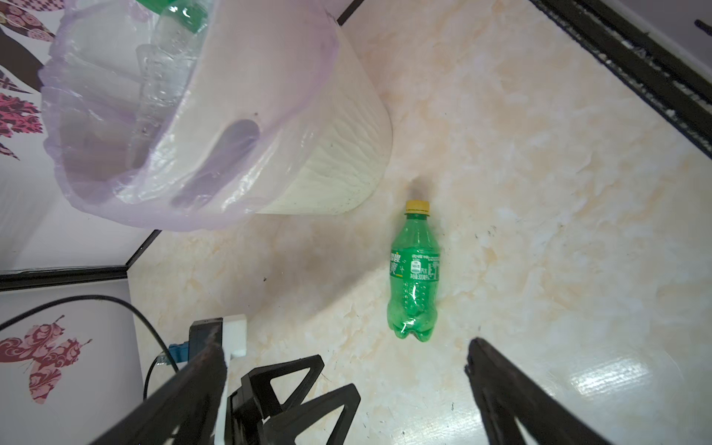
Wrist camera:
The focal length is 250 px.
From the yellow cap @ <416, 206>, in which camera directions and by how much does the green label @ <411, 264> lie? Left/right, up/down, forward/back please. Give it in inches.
Left: 0.5in, down: 2.6in, back: 0.8in
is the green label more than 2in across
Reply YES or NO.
NO
